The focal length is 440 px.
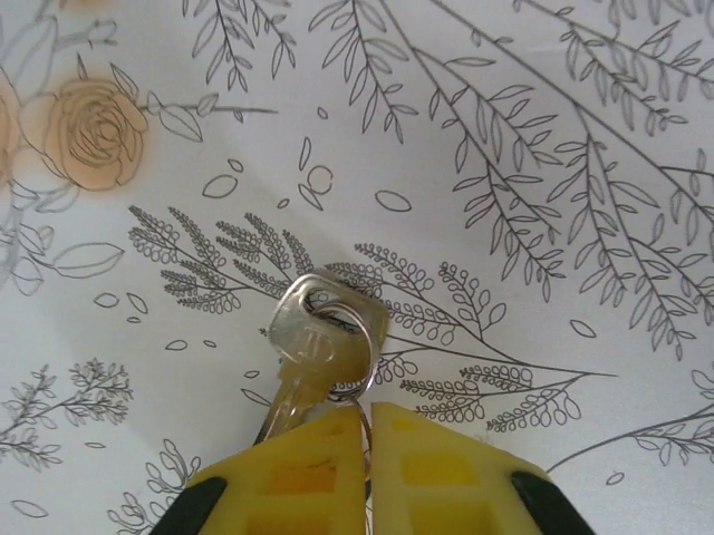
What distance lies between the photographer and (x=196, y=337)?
106 mm

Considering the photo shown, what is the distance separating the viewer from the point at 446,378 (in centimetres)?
9.6

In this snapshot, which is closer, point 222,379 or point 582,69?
point 582,69

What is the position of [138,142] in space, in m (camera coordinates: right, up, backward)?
(-0.052, 0.030, -0.102)

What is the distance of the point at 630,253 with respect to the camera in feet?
0.282

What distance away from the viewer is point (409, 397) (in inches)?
3.84

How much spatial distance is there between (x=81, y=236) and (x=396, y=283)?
0.260 feet

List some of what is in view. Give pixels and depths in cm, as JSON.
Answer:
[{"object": "key", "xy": [309, 343], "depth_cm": 9.9}]

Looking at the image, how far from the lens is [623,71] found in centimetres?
8.2

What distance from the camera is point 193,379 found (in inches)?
4.22

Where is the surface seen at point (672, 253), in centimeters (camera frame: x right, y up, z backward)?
(6.1, 0.3, -8.5)

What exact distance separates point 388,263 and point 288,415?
0.043 meters

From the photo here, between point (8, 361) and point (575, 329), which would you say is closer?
point (575, 329)

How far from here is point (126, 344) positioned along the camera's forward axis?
0.359 feet

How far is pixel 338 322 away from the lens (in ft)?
0.321

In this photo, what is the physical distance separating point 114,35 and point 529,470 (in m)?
0.123

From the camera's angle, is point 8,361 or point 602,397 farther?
point 8,361

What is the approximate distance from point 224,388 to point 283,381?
0.052ft
